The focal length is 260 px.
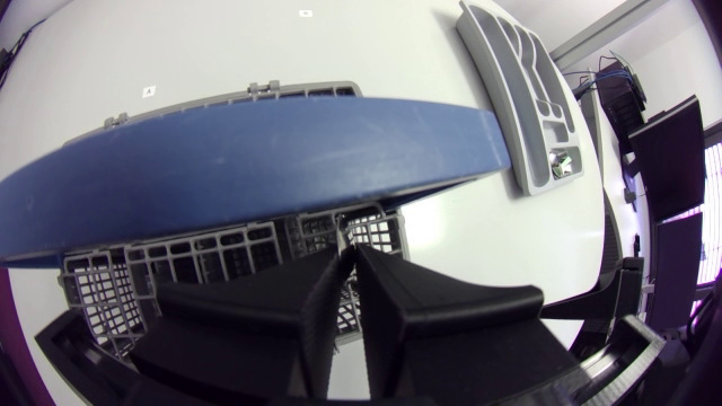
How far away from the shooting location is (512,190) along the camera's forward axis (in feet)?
1.108

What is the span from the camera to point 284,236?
0.124 meters

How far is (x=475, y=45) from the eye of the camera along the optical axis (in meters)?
0.355

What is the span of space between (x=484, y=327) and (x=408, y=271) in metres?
0.030

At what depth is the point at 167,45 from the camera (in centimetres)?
23.5

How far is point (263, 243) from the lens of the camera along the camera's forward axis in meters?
0.117

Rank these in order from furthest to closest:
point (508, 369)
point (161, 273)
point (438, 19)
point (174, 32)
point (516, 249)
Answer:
1. point (438, 19)
2. point (516, 249)
3. point (174, 32)
4. point (161, 273)
5. point (508, 369)

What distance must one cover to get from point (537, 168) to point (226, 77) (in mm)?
482

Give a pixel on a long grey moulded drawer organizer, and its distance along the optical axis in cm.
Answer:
(525, 95), 35.2 cm

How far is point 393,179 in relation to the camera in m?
0.037

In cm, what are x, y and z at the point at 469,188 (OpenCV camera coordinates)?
(15.7, 0.6, 31.1)

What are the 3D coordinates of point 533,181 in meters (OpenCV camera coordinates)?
(0.309, -0.005, 0.354)

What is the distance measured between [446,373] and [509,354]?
0.042 feet

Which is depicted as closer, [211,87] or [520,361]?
[520,361]

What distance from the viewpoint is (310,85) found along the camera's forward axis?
142mm

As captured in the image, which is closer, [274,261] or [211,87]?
[274,261]

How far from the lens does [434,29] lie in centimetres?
37.0

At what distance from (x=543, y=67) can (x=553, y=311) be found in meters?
0.585
